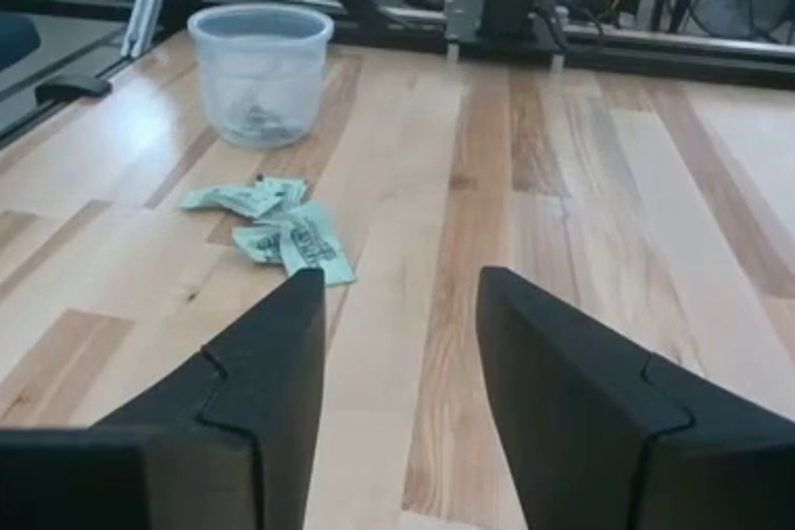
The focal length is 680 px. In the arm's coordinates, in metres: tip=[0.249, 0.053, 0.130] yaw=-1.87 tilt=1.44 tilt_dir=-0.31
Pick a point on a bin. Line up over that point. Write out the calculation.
Bin: pixel (261, 80)
Where the gripper would land: below the image
Error right in the image ≈ -0.057 m
Error up in the image ≈ 0.358 m
Image right, in the arm's axes = (cos(yaw), sin(yaw)) = (cos(-1.87), sin(-1.87)) = (-0.295, -0.956)
Image up, in the arm's axes = (-sin(yaw), cos(yaw)) = (0.956, -0.295)
Move = error right × image right + error up × image up = -0.057 × (-0.295, -0.956) + 0.358 × (0.956, -0.295) = (0.359, -0.051) m
Target = tip + move = (0.249, 0.053) + (0.359, -0.051) = (0.608, 0.002) m
Distance to move = √(0.359² + (-0.051)²) = 0.363 m
Lined up already (within 0.02 m)? 0.363 ≥ 0.02, so no
